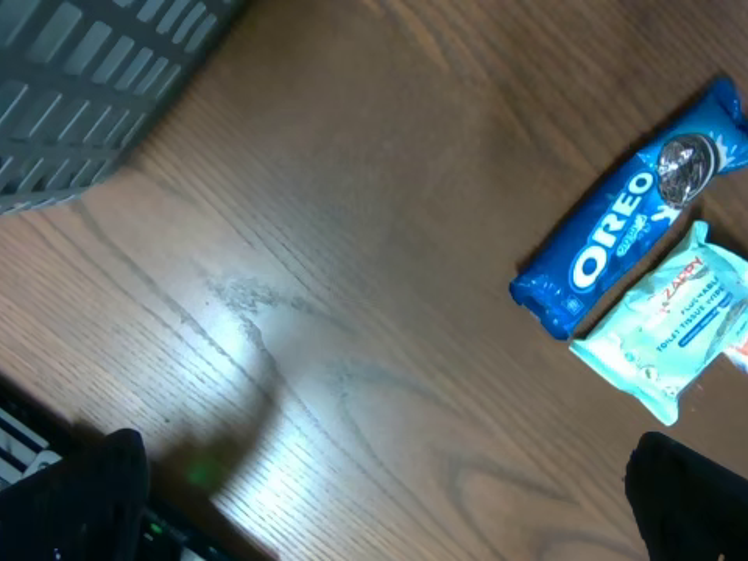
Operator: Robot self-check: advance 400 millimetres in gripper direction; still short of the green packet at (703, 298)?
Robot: no
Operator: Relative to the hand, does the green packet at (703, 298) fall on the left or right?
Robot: The answer is right.
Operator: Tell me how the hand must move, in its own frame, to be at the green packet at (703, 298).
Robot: The gripper should go 206 millimetres to the right, 80 millimetres down and 215 millimetres forward.
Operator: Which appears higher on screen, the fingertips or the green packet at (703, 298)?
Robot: The green packet at (703, 298) is higher in the picture.
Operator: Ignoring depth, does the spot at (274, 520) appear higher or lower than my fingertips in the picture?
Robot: The spot at (274, 520) is lower in the picture.
